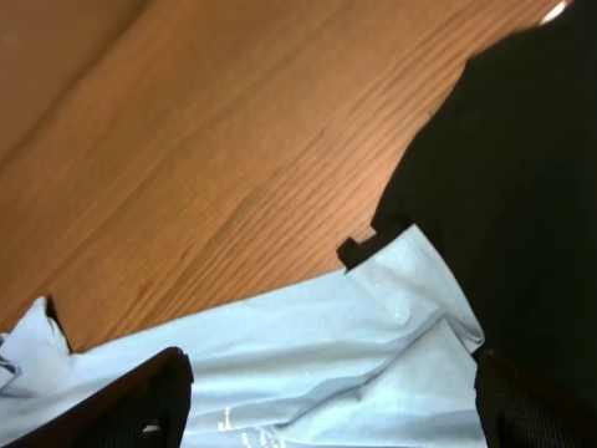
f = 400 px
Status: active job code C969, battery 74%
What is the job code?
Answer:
C969
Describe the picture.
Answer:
Light blue and black fabrics lie on a brown wooden surface, with dark gripper fingers at the bottom corners.
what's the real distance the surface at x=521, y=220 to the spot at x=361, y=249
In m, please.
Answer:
0.148m.
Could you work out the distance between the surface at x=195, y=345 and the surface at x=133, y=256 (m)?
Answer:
0.126m.
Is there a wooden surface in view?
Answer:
Yes, a brown surface with wood grain is visible.
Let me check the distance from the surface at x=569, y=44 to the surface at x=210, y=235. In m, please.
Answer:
0.389m.
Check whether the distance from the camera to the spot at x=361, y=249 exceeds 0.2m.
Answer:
Yes.
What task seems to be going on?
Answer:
Handling or folding cloth
